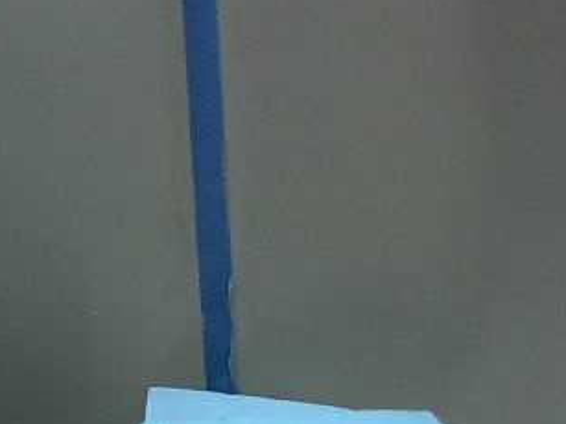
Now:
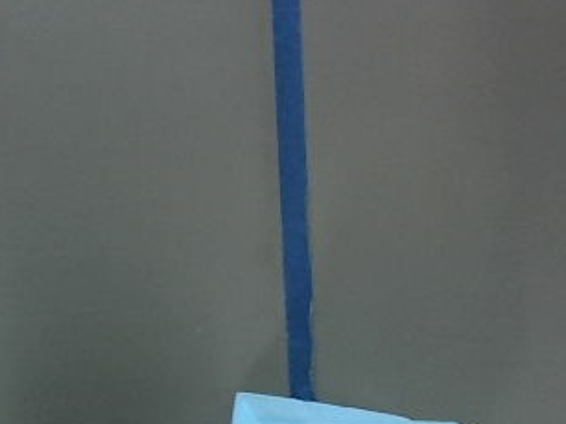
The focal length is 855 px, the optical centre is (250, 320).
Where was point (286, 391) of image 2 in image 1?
[203, 383]
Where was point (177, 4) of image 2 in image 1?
out of view
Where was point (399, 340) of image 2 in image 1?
[336, 319]
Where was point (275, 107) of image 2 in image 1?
[182, 42]
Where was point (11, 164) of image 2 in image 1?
out of view
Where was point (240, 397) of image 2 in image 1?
[152, 392]
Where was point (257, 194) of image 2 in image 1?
[162, 148]
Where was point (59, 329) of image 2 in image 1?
out of view
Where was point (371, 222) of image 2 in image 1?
[300, 179]
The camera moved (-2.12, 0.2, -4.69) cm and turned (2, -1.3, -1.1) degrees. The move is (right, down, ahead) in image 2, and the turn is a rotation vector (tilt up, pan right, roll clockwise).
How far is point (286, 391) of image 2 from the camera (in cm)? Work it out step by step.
In image 1: (203, 383)
Lens distortion: small
With the camera's turn undone = (203, 383) rotated by (-2, 1.3, 1.1) degrees = (221, 412)
Disparity in x = 221 - 286 = -65 px
Pixels from centre = 221 - 250 = -29 px
Depth = (focal length * move right - pixels from centre * move ahead) / disparity = (855 * (-2.12) - (-29) * (-4.69)) / (-65) = (-1812.6 - 136.01) / (-65) = -1948.61 / (-65) = 30.0 cm
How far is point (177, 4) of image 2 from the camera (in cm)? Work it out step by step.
In image 1: out of view, so can't triangulate
Depth ≈ 28.7 cm
